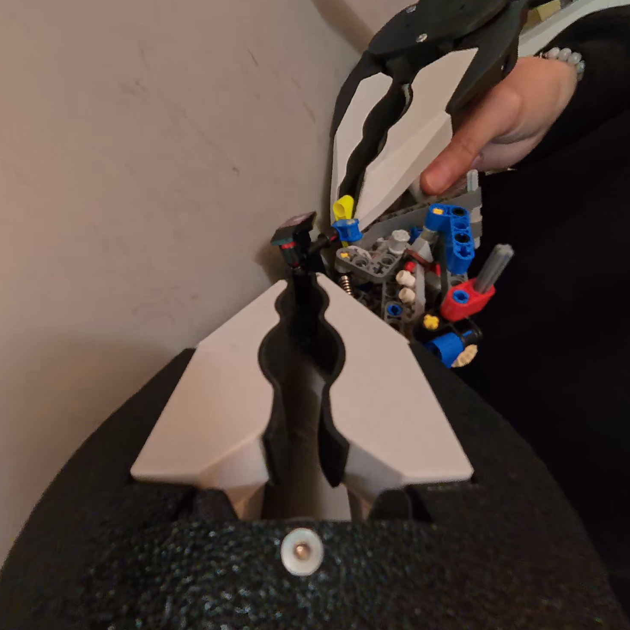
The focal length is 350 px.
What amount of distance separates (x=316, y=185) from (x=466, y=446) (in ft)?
0.501

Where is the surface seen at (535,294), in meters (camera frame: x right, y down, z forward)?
(0.123, -0.011, 0.197)

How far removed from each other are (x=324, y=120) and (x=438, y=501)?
20.0cm

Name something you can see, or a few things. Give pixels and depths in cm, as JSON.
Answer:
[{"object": "pale tabletop", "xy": [93, 125], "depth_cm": 10.9}, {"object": "brick model", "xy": [414, 272], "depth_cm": 14.3}]

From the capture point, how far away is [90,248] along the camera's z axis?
103 mm

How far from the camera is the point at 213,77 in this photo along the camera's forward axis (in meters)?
0.147

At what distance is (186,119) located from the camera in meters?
0.134

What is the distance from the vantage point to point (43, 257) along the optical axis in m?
0.094

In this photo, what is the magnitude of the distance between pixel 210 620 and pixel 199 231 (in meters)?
0.116

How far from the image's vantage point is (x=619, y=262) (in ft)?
0.571

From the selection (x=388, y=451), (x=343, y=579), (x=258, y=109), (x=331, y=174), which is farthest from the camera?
(x=331, y=174)

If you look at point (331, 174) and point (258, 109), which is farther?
point (331, 174)

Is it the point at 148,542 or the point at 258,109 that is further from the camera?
the point at 258,109

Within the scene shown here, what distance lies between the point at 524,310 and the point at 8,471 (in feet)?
0.754

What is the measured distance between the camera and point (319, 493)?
0.153m

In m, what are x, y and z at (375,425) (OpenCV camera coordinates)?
(0.013, 0.023, 0.074)

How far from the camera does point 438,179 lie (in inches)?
7.04

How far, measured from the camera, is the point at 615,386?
6.19 inches
